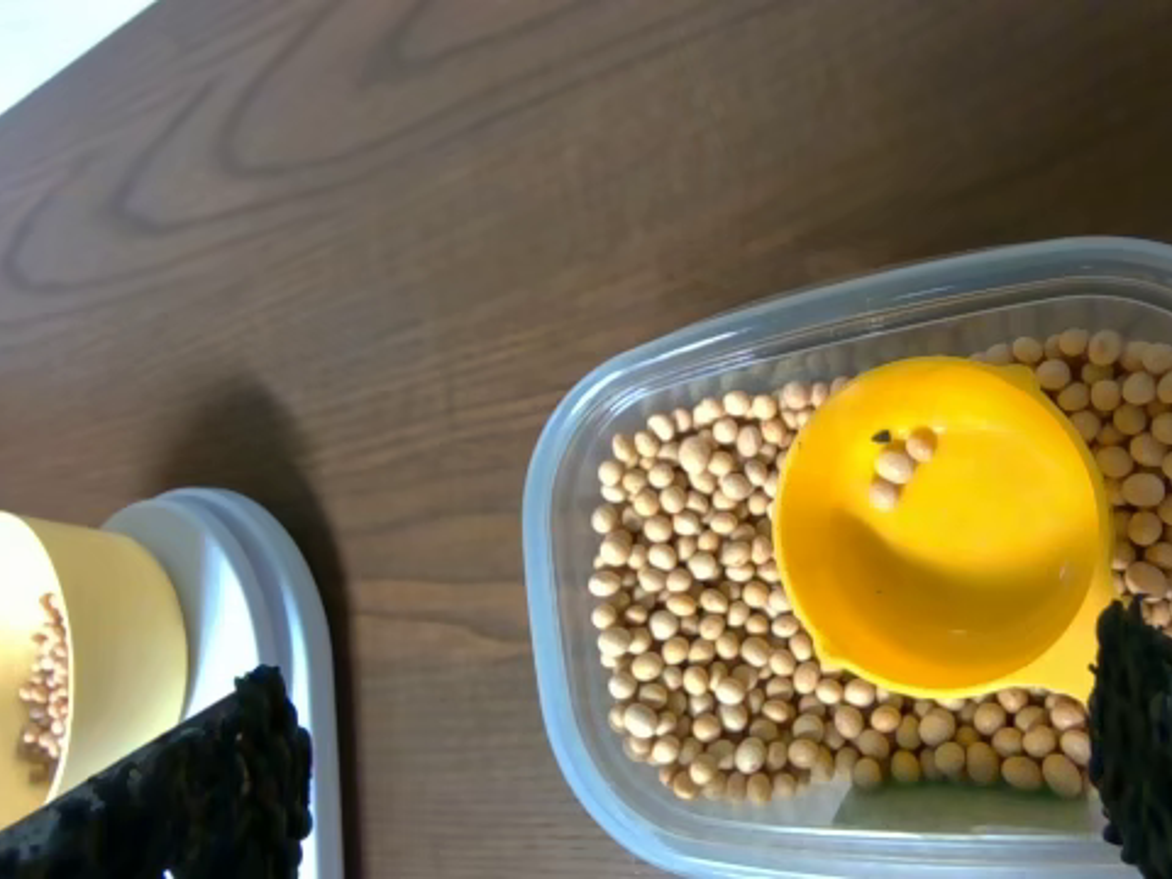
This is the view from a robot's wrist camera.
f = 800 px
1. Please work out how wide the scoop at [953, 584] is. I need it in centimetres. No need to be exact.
6 centimetres or so.
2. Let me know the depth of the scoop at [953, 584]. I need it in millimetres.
172 millimetres or so.
